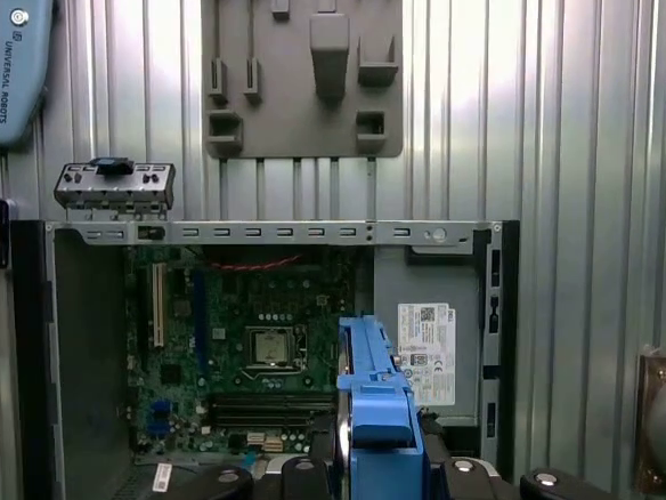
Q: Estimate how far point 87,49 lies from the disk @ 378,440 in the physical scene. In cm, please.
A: 52.3
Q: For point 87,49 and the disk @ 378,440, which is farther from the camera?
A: point 87,49
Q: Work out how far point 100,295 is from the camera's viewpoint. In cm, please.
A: 41.5
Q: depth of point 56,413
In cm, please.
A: 32.9
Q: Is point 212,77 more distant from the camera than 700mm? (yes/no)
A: no
